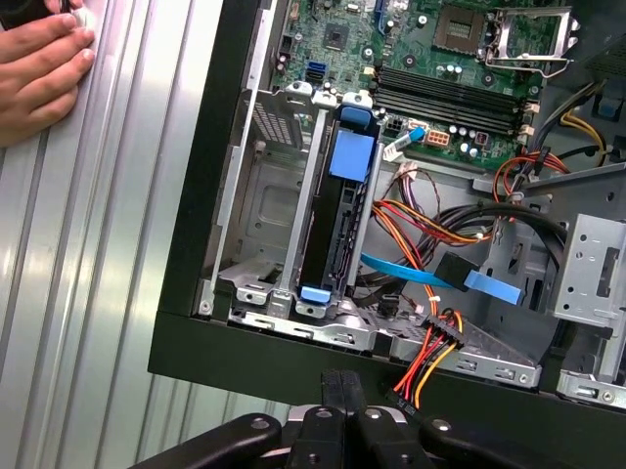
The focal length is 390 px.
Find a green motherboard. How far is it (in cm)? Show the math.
Pixel: (342, 36)
Edges: (281, 47), (541, 87)
Span in the image = sqrt((541 - 281)^2 + (87 - 47)^2) = 263 px
Real span ≈ 24.4 cm
Depth = focal length * real span / span in the image = 390 * 24.4 / 263 = 36.2 cm
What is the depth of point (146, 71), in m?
0.378
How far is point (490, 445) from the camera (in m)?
0.099
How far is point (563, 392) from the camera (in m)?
0.215
